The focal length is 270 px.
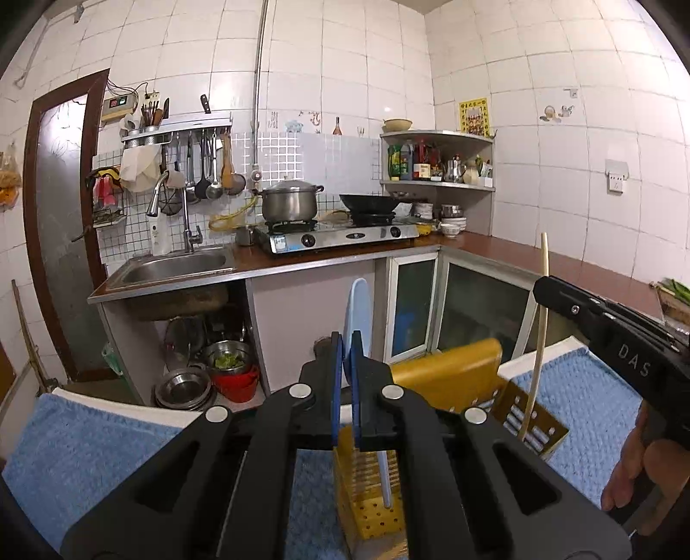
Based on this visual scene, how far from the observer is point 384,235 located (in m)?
1.15

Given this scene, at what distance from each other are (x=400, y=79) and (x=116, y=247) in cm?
209.4

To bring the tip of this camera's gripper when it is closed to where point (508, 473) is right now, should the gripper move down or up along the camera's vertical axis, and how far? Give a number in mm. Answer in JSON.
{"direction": "down", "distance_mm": 19}

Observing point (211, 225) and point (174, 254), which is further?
point (211, 225)

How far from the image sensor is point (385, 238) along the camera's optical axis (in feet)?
3.79

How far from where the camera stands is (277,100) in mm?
1205

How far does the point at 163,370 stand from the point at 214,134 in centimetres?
126.1

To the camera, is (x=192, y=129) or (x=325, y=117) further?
(x=325, y=117)

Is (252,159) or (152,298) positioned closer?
(152,298)

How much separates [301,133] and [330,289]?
907 millimetres

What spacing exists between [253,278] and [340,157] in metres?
0.97

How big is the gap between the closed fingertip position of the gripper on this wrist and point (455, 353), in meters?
0.08

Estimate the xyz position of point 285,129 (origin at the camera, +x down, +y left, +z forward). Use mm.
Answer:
(-795, 322, 1281)

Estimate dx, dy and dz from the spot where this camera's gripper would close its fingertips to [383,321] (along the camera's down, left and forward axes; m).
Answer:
(0.182, -0.183, 1.099)

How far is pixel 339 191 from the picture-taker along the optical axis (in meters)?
1.54

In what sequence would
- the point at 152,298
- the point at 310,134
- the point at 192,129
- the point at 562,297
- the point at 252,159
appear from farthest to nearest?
1. the point at 310,134
2. the point at 252,159
3. the point at 192,129
4. the point at 152,298
5. the point at 562,297

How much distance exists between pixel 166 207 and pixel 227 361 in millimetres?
795

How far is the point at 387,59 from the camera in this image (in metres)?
1.41

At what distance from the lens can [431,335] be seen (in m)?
1.37

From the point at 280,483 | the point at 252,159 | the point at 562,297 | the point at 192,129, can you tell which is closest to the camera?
the point at 280,483

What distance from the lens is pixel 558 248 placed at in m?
1.11

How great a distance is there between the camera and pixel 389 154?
1.59m

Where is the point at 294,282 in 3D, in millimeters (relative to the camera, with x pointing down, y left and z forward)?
(28, 186, 979)

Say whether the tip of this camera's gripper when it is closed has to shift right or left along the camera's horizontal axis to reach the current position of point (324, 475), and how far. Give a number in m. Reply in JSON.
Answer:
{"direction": "left", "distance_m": 0.020}

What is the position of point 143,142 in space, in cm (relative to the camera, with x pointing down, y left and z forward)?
(-63.5, 96.2, 88.1)

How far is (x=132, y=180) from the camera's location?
2.795 ft

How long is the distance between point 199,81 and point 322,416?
1587 mm
